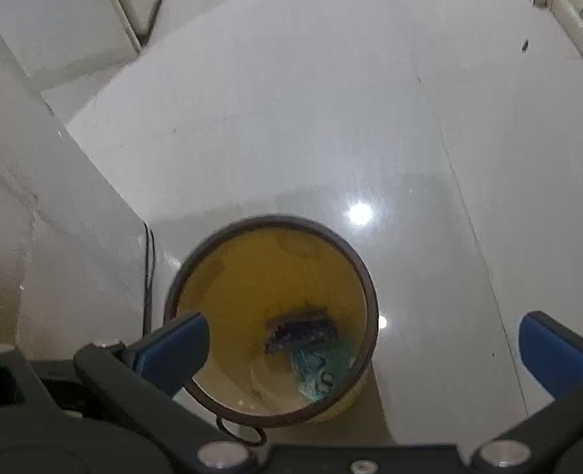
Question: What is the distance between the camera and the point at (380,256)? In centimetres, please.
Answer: About 81.0 cm

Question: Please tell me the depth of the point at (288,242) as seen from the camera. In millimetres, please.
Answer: About 613 mm

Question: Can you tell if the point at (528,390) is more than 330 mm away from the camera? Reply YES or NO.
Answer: YES

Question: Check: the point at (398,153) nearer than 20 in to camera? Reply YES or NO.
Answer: NO

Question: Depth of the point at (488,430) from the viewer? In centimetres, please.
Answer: About 64.5 cm

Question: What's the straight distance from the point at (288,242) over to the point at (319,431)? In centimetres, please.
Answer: About 30.9 cm

